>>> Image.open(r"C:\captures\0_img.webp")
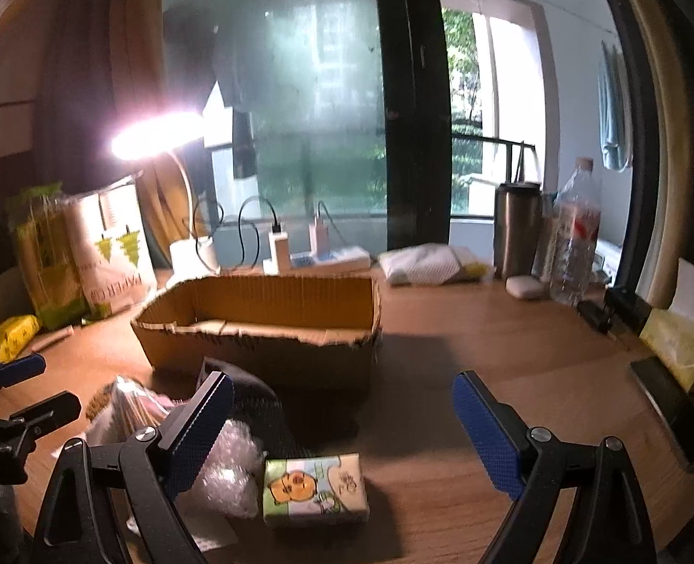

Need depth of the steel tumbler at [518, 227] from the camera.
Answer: roughly 41.0 cm
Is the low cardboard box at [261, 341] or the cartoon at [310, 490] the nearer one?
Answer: the cartoon
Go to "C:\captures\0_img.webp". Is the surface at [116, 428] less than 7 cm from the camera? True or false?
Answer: false
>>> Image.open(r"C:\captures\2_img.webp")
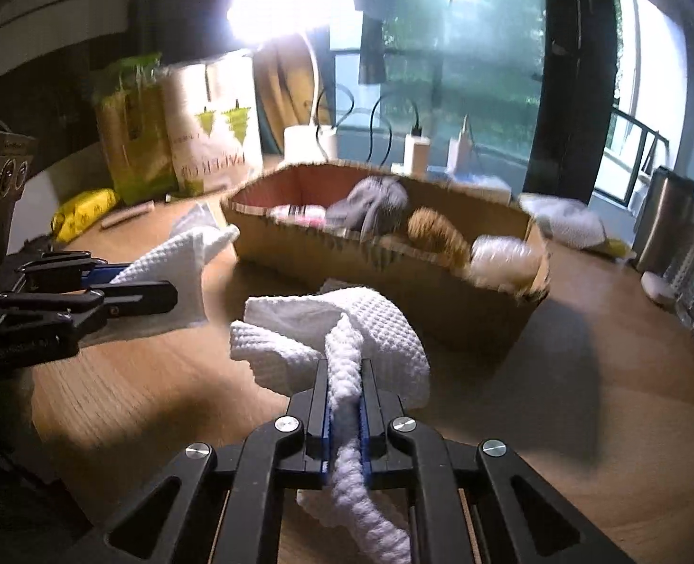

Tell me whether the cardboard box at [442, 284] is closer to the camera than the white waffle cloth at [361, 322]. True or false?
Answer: false
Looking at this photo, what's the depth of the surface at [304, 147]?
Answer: roughly 43.8 cm
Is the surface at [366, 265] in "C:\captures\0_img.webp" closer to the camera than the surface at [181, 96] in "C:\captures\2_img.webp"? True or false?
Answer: false
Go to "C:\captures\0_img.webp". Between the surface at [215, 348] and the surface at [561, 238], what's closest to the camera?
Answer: the surface at [215, 348]
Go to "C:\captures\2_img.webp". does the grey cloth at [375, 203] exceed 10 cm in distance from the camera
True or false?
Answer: true
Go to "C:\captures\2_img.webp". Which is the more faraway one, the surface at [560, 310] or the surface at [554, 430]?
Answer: the surface at [560, 310]
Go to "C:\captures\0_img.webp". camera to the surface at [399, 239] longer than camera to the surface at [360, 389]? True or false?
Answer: true
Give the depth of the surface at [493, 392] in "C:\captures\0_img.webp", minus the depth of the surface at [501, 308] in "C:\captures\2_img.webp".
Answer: 8.3 cm
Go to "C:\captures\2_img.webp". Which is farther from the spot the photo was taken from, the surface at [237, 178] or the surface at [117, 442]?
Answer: the surface at [237, 178]
